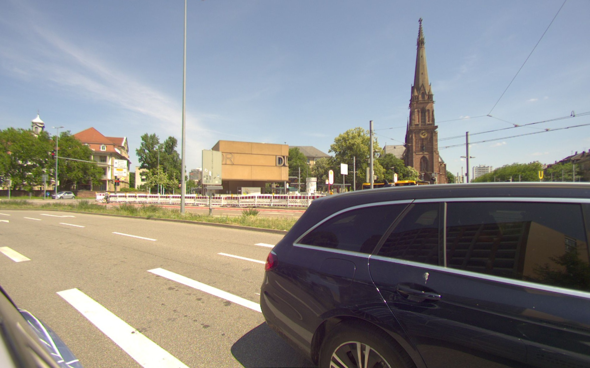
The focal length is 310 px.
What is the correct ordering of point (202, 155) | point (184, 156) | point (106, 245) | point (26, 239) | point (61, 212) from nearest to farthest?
point (106, 245)
point (26, 239)
point (202, 155)
point (184, 156)
point (61, 212)

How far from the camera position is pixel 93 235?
1030cm

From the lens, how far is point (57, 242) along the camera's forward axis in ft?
29.8

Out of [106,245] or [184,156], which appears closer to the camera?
[106,245]

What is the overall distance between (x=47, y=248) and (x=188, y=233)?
147 inches

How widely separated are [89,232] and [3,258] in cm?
436

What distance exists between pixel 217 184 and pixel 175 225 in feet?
10.1

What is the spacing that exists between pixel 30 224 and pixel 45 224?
88 cm

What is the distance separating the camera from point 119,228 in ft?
40.9

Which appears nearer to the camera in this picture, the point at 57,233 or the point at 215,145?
the point at 57,233

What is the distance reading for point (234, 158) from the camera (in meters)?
38.1

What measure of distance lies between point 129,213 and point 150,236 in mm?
11760

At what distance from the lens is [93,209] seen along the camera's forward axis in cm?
2269

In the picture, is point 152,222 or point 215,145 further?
point 215,145

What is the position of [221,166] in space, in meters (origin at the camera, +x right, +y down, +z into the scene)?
(-3.47, -0.81, 15.34)

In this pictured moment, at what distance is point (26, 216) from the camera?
19884 mm

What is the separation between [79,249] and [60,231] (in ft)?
16.6

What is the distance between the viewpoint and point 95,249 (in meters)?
7.78

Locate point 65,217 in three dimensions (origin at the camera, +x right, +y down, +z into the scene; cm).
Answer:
(-1366, 203, 1865)

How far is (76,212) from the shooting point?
69.0 feet

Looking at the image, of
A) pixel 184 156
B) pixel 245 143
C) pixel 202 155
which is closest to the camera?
pixel 202 155

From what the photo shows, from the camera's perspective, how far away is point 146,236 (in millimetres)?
9884

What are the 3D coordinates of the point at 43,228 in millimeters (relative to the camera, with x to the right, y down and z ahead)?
(-10122, 1837, 12567)
